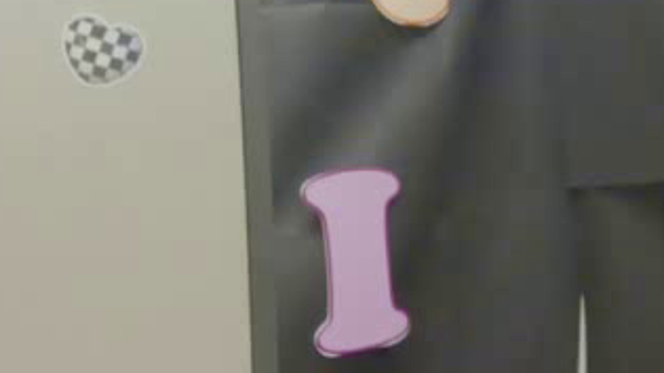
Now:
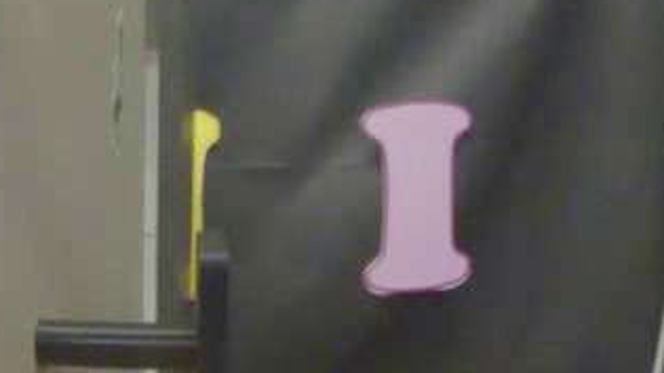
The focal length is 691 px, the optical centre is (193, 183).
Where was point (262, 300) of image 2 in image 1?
hidden
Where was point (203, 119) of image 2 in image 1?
hidden
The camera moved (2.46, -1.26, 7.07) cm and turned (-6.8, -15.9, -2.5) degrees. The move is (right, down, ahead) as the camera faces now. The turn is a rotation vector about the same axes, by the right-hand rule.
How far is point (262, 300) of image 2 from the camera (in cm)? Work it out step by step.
Match in image 1: hidden, so can't triangulate
Depth ≈ 97.1 cm
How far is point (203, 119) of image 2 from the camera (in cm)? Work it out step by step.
Match in image 1: hidden, so can't triangulate
Depth ≈ 97.4 cm
